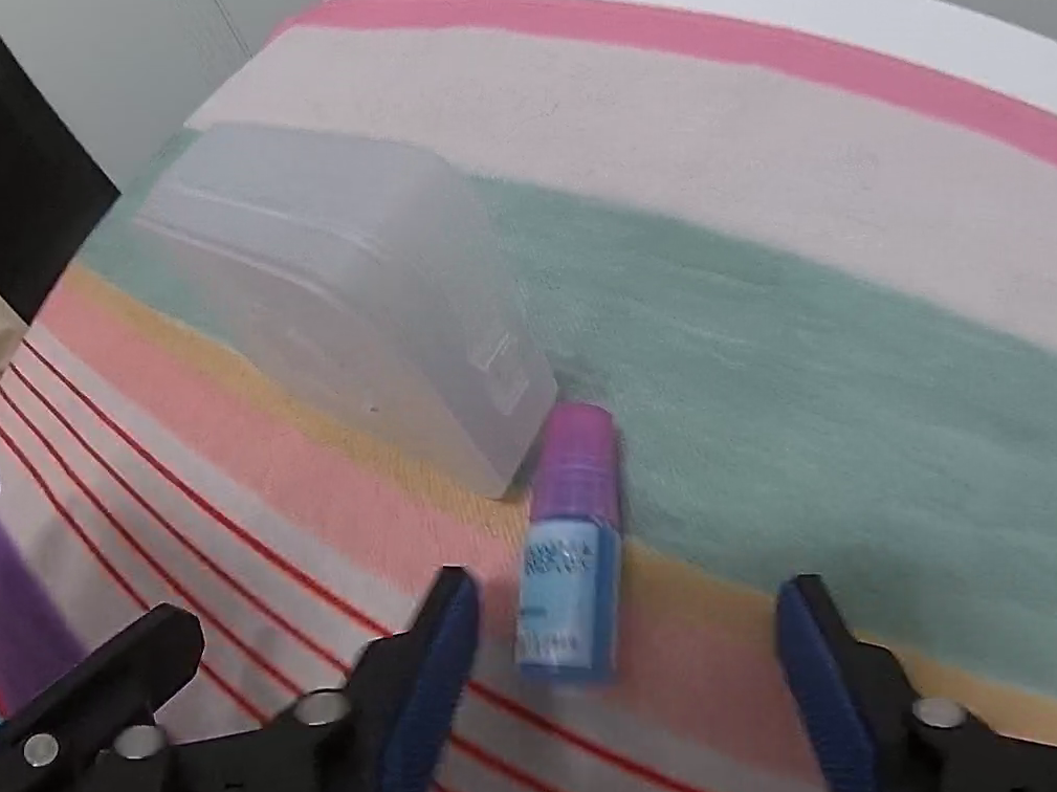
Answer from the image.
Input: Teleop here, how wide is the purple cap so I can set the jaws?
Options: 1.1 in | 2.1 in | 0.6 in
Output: 0.6 in
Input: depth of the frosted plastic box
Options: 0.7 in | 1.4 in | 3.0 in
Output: 3.0 in
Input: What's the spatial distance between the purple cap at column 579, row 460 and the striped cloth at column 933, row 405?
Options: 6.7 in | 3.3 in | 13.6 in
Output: 3.3 in
